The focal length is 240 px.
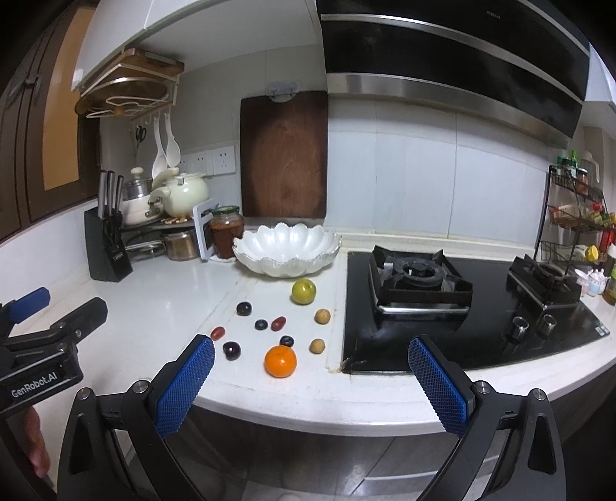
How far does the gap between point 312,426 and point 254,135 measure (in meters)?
0.721

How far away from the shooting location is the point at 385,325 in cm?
39.0

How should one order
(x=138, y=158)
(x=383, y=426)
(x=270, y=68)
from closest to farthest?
1. (x=383, y=426)
2. (x=270, y=68)
3. (x=138, y=158)

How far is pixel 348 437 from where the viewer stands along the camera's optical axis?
0.253 m

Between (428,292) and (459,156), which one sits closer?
(428,292)

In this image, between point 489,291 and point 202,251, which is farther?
point 202,251

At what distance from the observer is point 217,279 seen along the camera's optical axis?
567 mm

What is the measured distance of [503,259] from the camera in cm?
64.1

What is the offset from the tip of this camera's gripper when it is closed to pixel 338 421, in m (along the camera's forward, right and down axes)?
(0.108, 0.031, 0.149)

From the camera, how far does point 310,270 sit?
0.541m

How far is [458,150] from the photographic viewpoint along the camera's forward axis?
1.864 feet

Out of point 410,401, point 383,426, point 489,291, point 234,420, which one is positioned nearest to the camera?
point 383,426

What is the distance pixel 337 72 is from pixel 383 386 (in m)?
0.659

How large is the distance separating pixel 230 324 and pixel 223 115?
2.148 ft

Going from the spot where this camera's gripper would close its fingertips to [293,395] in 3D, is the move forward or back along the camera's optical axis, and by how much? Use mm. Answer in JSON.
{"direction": "forward", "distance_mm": 145}

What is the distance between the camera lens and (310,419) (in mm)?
242

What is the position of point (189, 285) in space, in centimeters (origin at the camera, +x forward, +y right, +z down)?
(53.5, -30.2, 5.2)

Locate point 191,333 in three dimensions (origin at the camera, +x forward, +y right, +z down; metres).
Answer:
(0.378, -0.217, 0.124)

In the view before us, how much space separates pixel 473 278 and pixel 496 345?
0.271 meters

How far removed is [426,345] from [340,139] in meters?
0.667

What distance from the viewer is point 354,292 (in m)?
0.497

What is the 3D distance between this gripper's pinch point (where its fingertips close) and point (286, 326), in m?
0.288

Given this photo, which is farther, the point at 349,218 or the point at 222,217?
the point at 349,218

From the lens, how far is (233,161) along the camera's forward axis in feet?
2.267

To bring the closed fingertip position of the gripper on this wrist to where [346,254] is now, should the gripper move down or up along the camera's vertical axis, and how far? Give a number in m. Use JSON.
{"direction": "up", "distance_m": 0.066}

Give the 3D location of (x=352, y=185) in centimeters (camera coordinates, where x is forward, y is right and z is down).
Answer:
(68.0, 12.4, -23.7)

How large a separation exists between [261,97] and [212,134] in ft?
0.700
